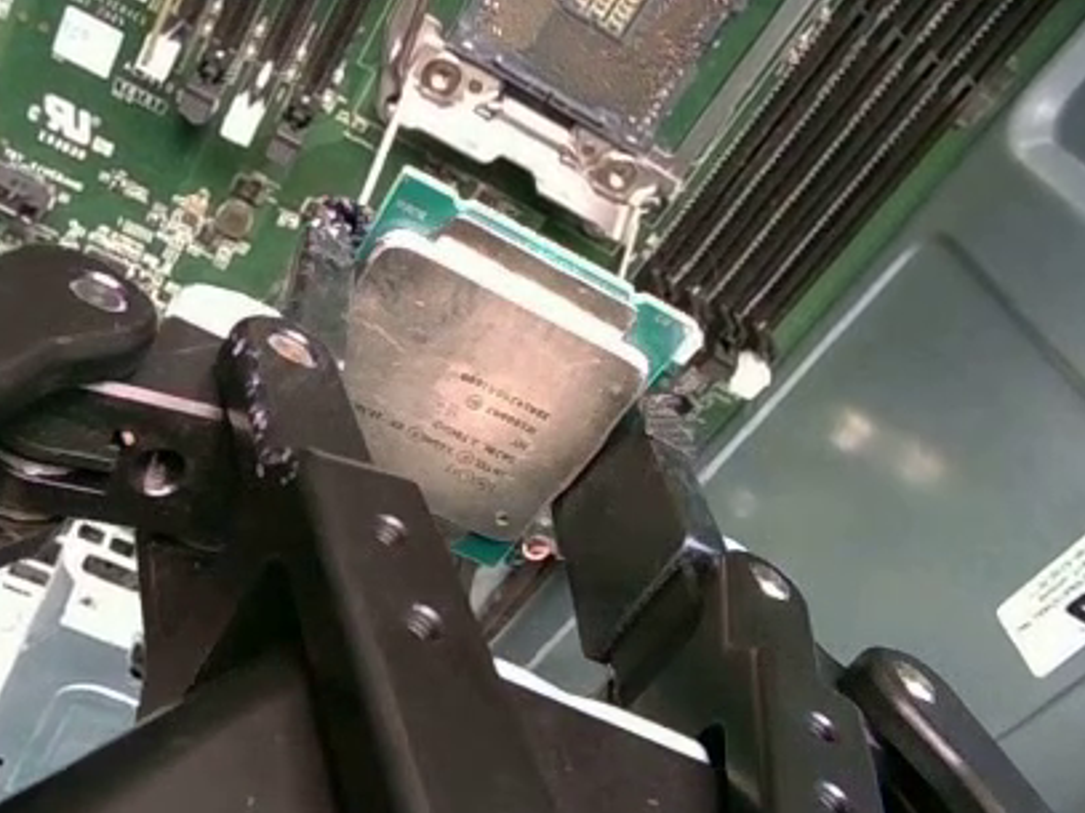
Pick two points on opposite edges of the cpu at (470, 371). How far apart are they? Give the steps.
Actual span ≈ 4.2 cm
Endpoints: (349, 299), (599, 448)
Span in the image = √((599 - 349)² + (448 - 299)²) = 291 px
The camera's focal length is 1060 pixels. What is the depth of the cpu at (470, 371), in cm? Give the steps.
Distance from the camera = focal length · actual span / span in the image = 1060 · 4.2 / 291 = 15.3 cm
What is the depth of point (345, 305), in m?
0.141
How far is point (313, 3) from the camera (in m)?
0.224
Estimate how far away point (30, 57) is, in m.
0.236
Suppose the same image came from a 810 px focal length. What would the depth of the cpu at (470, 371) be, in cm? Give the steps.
Distance from the camera = focal length · actual span / span in the image = 810 · 4.2 / 291 = 11.7 cm
